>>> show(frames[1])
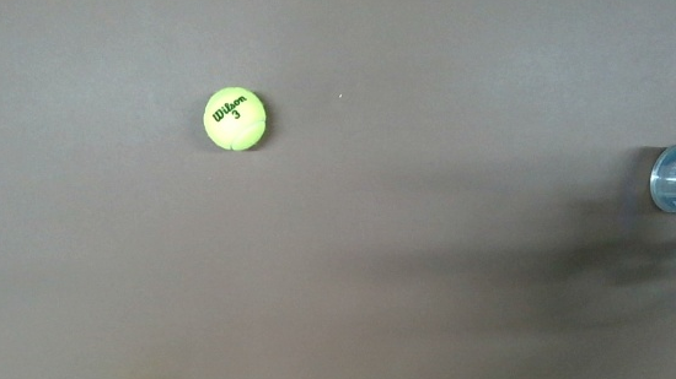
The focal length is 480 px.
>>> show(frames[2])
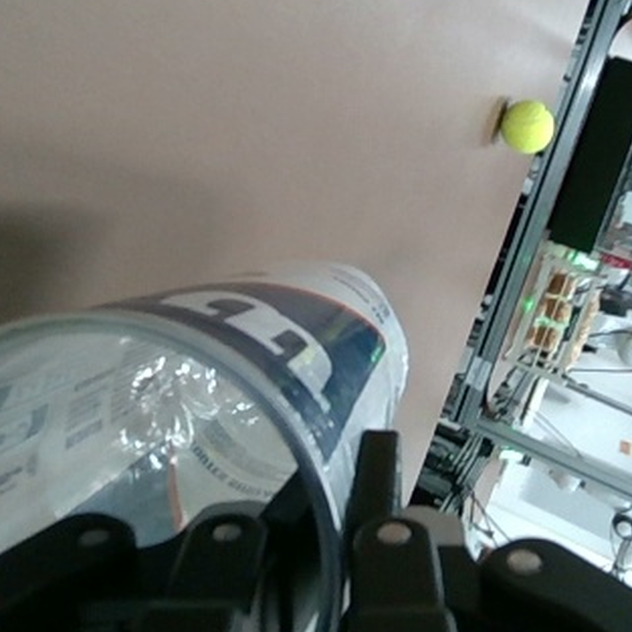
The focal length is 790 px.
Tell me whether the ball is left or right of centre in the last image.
right

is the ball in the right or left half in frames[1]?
left

